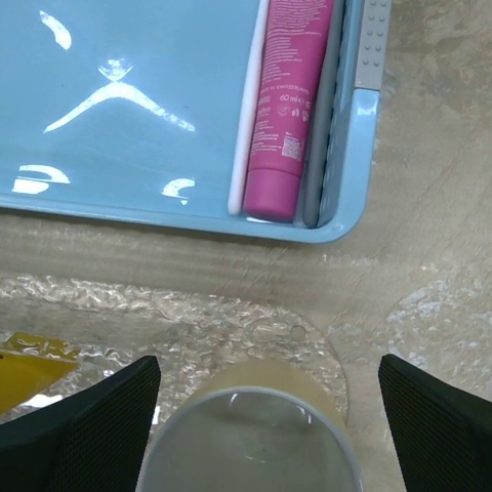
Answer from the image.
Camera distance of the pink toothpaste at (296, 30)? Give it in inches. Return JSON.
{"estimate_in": 9.7}

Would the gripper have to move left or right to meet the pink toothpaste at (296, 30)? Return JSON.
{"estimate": "right"}

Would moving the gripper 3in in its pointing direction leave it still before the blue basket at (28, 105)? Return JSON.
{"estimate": true}

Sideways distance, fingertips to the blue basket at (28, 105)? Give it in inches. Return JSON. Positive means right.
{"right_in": -5.8}

